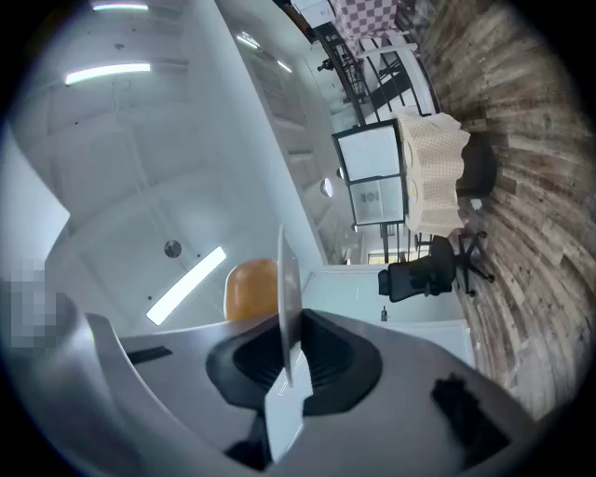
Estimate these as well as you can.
**Question:** Tell me how far into the scene pixel [223, 234] sits, measured from the camera.
**Answer:** 270 cm.

**Question:** Estimate the camera's range to pixel [225, 202].
**Answer:** 279 cm.

**Question:** In terms of distance to the camera, which is greater: pixel [343, 222] or pixel [251, 168]?
**Answer:** Pixel [343, 222].

**Question:** Is pixel [304, 249] more in the foreground than pixel [317, 216]?
**Answer:** Yes.

**Question:** depth from camera for pixel [380, 282]
**Answer:** 163 cm.

**Question:** how far is pixel [223, 234] from pixel [343, 222] in real life
**Answer:** 541 cm.

